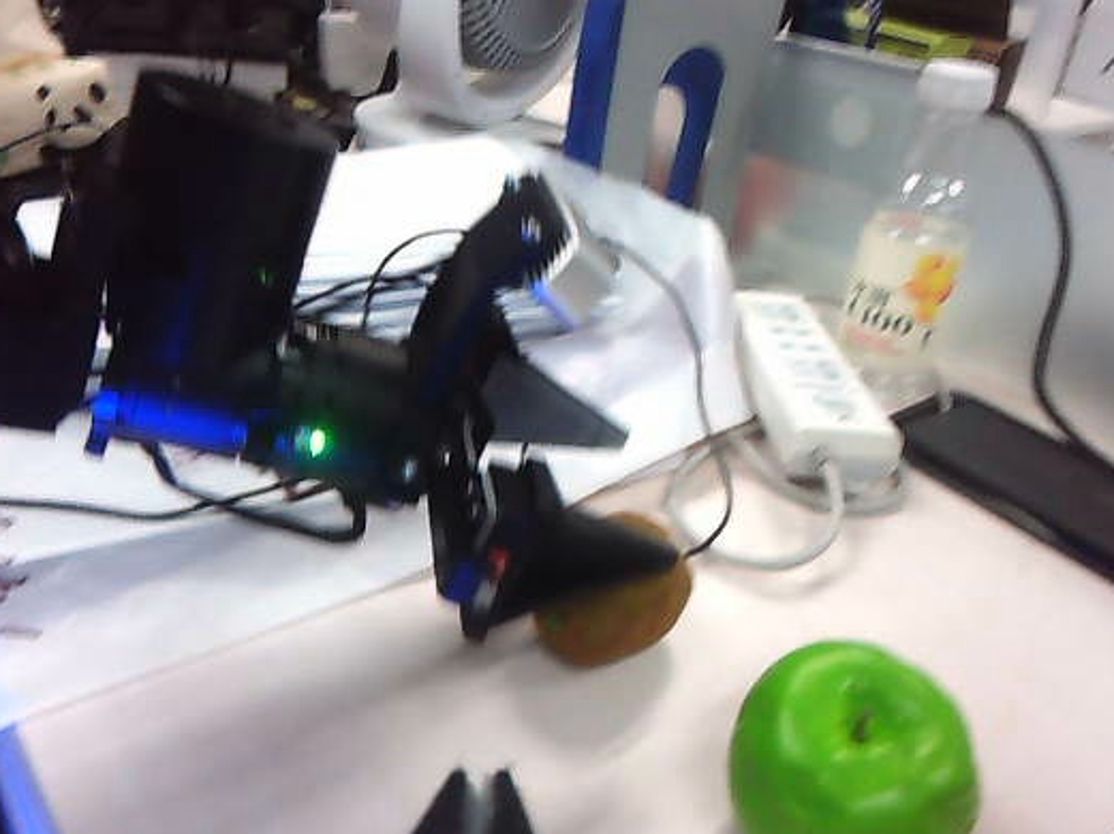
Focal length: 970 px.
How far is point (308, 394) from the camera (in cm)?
32.2
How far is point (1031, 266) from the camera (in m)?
0.635
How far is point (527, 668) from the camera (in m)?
0.401
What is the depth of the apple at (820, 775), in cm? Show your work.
Real size: about 7.5 cm
Endpoints: (730, 775), (976, 775)
Size in the image = 976 - 730 = 246 px
Distance from the camera = focal length * real size / size in the image = 970 * 7.5 / 246 = 29.6 cm
